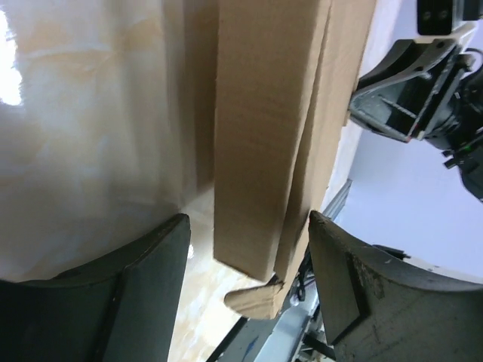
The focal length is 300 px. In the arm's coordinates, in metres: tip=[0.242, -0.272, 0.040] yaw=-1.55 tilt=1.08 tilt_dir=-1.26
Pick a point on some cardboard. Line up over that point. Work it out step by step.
Cardboard: pixel (279, 133)
Going straight down, the gripper lands at: (198, 200)
Offset right in the picture ≈ -0.012 m (measured parallel to the ground, though from here the point appears right of the landing spot)
Offset up in the picture ≈ 0.057 m
Picture right, in the arm's axes = (cos(yaw), sin(yaw)) = (cos(-1.55), sin(-1.55)) = (0.021, -1.000)
Picture up, in the arm's axes = (-sin(yaw), cos(yaw)) = (1.000, 0.021)
Move = offset right · picture right + offset up · picture up = -0.012 · (0.021, -1.000) + 0.057 · (1.000, 0.021) = (0.057, 0.013) m
Target = tip + move = (0.242, -0.272) + (0.057, 0.013) = (0.299, -0.259) m
Distance to move = √(0.057² + 0.013²) = 0.058 m
Lined up before moving (within 0.02 m)? 0.058 ≥ 0.02, so no
